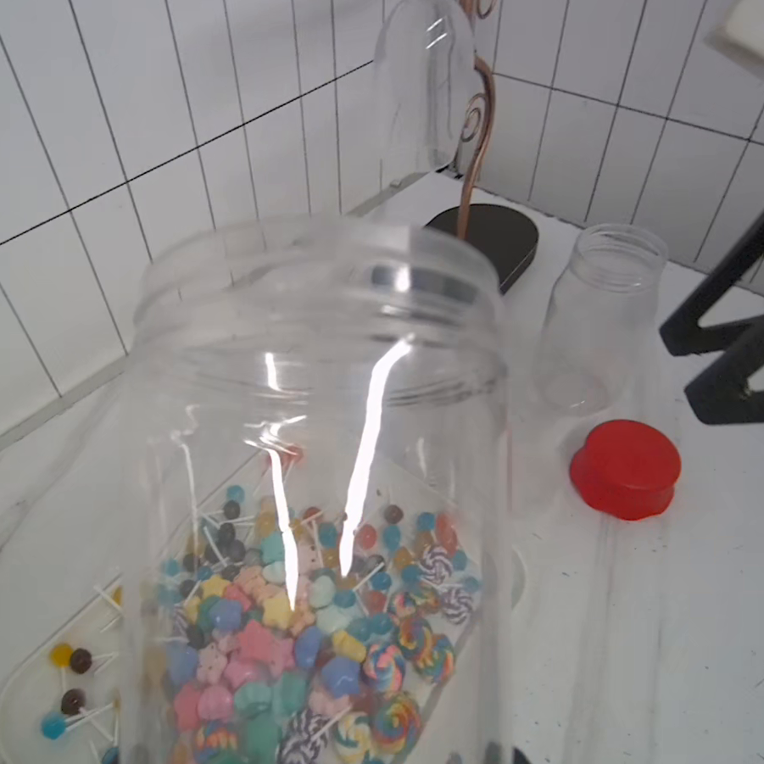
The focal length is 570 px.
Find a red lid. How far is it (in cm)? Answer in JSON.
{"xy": [629, 465], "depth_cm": 40.3}
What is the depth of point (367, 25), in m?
0.606
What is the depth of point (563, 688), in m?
0.346
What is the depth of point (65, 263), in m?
0.501
